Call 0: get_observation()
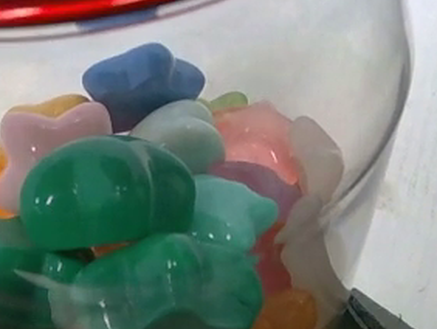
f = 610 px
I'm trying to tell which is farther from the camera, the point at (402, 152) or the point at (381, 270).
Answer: point at (402, 152)
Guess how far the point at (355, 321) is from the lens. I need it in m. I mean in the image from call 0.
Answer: 0.119
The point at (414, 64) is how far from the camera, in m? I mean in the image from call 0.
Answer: 0.205
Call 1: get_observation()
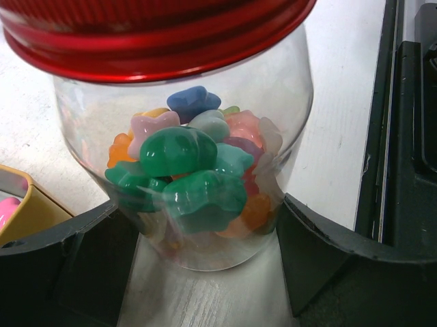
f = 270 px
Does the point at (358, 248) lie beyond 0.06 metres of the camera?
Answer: Yes
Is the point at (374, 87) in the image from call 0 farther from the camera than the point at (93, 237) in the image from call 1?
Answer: Yes
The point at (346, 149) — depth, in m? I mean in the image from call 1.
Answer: 0.171
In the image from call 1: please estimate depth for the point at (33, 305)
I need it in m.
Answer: 0.065
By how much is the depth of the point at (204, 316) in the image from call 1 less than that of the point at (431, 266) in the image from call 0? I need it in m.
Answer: 0.033
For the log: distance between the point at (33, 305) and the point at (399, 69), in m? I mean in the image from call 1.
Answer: 0.266
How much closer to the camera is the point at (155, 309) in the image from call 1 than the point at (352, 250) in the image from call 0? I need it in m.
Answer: 0.033
